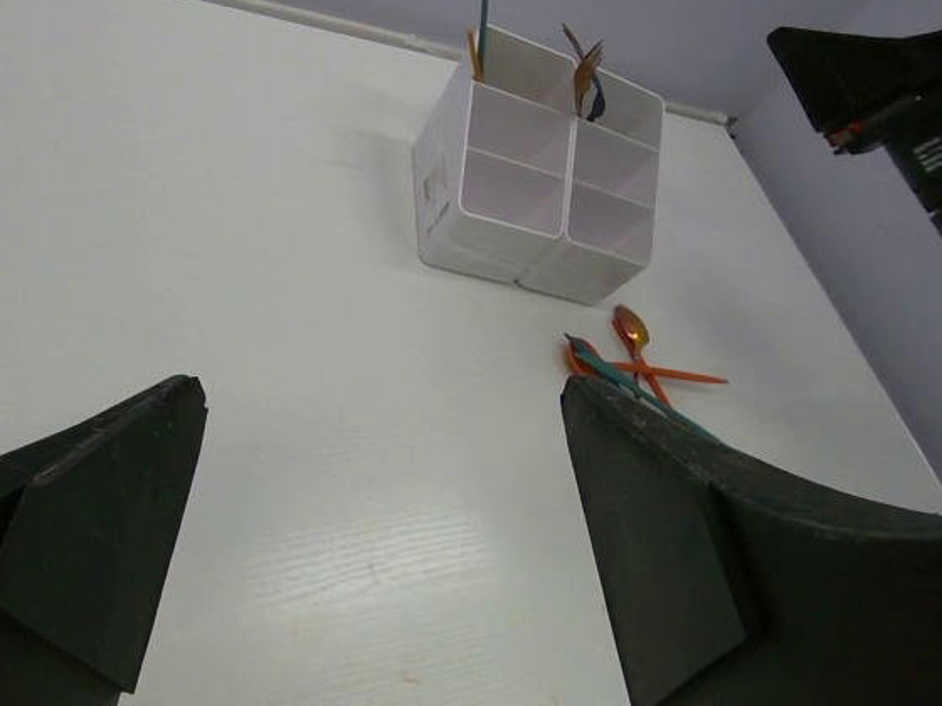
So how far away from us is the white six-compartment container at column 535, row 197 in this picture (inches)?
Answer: Maybe 21.0in.
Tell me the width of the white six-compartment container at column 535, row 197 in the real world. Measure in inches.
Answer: Somewhere near 8.4in.
